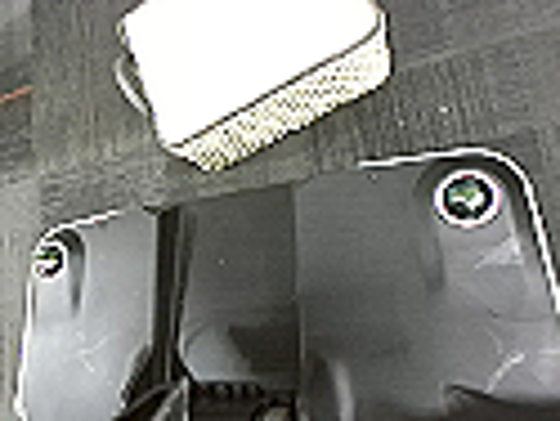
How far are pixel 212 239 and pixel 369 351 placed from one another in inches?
9.66

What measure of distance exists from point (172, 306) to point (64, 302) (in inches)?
6.46

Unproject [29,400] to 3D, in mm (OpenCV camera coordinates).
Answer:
(-345, 262, 510)

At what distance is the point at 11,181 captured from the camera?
97.9 cm

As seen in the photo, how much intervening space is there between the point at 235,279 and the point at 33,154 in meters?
0.781

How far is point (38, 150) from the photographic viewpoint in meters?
0.961

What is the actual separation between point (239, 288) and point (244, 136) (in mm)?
310

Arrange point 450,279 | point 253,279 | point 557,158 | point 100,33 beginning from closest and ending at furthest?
point 450,279
point 253,279
point 557,158
point 100,33

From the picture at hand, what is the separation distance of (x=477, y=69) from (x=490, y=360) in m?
0.500

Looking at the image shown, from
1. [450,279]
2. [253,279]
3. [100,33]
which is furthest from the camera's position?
[100,33]

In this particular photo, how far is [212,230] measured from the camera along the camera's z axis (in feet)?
1.734

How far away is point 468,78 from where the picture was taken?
2.196 feet

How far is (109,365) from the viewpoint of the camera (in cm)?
47.8

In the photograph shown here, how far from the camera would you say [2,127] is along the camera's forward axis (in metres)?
1.016

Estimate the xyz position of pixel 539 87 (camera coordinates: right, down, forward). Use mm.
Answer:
(402, -191, 635)

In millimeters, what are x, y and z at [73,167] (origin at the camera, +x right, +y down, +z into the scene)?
(-498, -103, 914)

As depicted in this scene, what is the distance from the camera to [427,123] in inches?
26.78

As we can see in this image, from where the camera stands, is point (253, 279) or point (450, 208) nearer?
point (450, 208)

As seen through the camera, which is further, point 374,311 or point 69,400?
point 69,400

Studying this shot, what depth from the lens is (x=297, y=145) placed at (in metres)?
0.747

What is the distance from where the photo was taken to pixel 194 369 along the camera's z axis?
470mm

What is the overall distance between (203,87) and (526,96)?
1.665 ft

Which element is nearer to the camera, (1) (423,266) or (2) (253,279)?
(1) (423,266)
